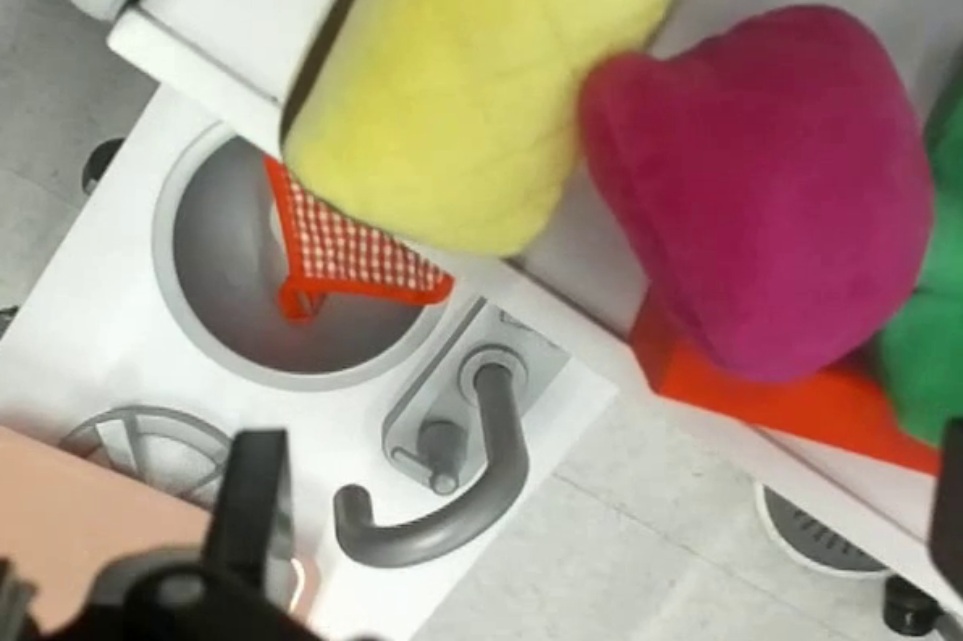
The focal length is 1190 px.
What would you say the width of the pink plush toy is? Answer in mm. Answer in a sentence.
The estimated width of the pink plush toy is 51 mm.
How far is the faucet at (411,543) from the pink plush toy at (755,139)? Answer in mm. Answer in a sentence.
A string stretched from the faucet at (411,543) to the pink plush toy at (755,139) would measure 375 mm.
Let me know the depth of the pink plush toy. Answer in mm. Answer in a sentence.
The camera sees the pink plush toy at a depth of 178 mm.
